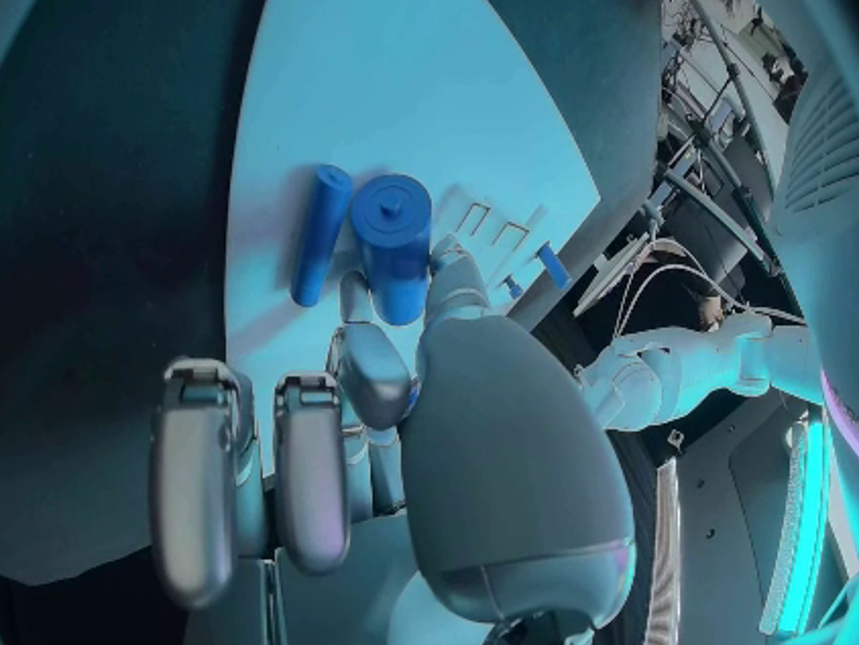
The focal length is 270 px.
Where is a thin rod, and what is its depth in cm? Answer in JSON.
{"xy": [322, 235], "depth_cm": 9.6}
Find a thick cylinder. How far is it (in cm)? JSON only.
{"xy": [395, 239], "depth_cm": 10.3}
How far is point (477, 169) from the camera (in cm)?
13.9
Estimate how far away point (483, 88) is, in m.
0.101
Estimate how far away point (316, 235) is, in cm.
9.5
